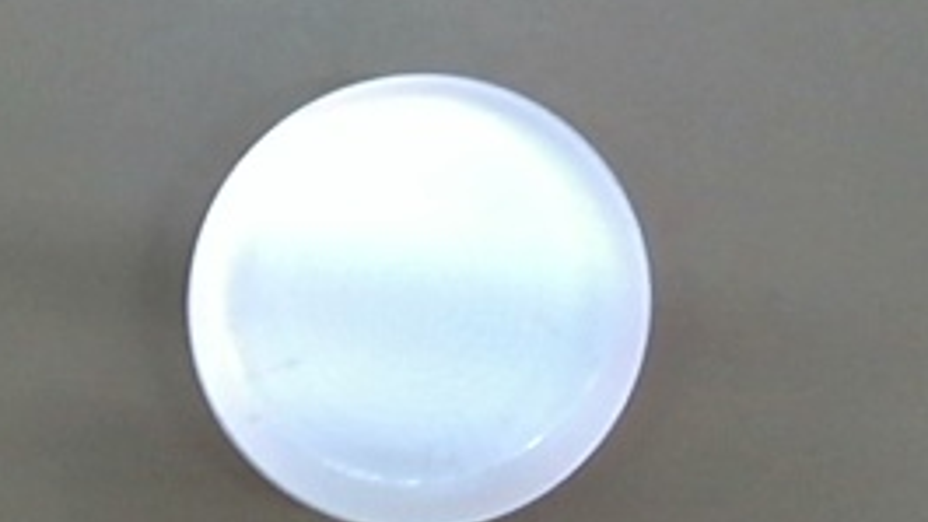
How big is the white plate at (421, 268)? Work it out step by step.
Actual size ≈ 18.5 cm
Edge pixels: (256, 466), (580, 142)
Size in the image = √((580 − 256)² + (466 − 142)²) = 458 px
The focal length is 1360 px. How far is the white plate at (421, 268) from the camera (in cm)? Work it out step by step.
Depth = focal length × actual size ÷ size in the image = 1360 × 18.5 ÷ 458 = 54.9 cm
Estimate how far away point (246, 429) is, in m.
0.550
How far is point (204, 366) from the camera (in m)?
0.545
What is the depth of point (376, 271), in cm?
55.4
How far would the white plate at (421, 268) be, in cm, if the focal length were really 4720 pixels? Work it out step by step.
Depth = focal length × actual size ÷ size in the image = 4720 × 18.5 ÷ 458 = 190.7 cm
